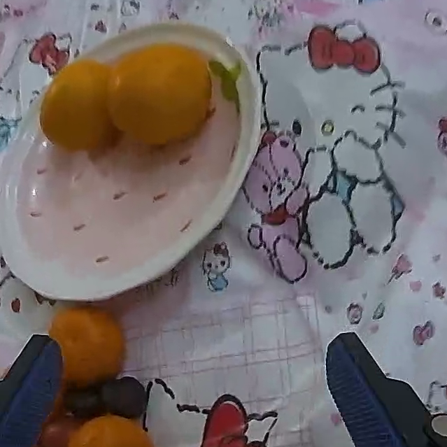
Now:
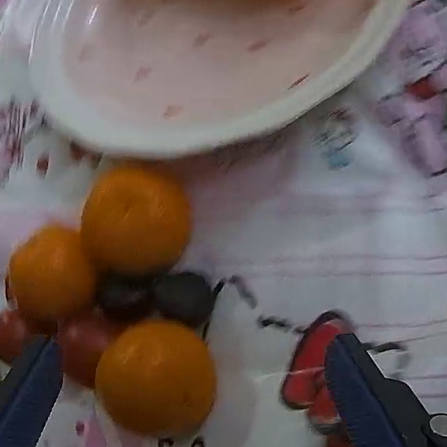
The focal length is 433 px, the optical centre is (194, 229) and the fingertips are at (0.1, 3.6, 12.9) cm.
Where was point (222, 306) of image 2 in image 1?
[153, 400]
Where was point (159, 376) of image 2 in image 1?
out of view
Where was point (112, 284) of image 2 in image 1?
[75, 393]
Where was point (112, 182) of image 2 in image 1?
[66, 318]
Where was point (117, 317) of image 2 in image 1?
[81, 416]
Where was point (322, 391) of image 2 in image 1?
out of view
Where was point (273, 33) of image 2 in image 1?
[170, 184]
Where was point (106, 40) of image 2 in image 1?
[49, 200]
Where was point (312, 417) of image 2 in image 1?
out of view
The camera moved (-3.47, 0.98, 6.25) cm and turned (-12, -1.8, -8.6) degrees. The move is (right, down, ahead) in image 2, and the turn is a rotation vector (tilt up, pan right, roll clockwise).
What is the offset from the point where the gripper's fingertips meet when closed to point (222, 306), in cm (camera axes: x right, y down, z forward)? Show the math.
In image 1: (153, 400)
Lens distortion: too large to triangulate
Depth: about 16.4 cm
Right of the camera = (x - centre x) * depth / focal length = (222 - 194) * 16.4 / 433 = 1.1 cm
Down from the camera = (y - centre y) * depth / focal length = (306 - 229) * 16.4 / 433 = 2.9 cm
Offset = (right, down, depth) - fingertips = (1.1, 2.9, 16.4) - (0.1, 3.6, 12.9) = (1.0, -0.7, 3.5) cm
If I closed now, would that point be between the fingertips? no
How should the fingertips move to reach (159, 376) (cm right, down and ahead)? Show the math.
In image 1: out of view, so can't triangulate
Depth: about 13.3 cm
Right of the camera: about -1.1 cm
Down from the camera: about 4.7 cm
Offset = (right, down, depth) - fingertips = (-1.1, 4.7, 13.3) - (0.1, 3.6, 12.9) = (-1.2, 1.1, 0.4) cm
If I closed now, would that point be between the fingertips? maybe
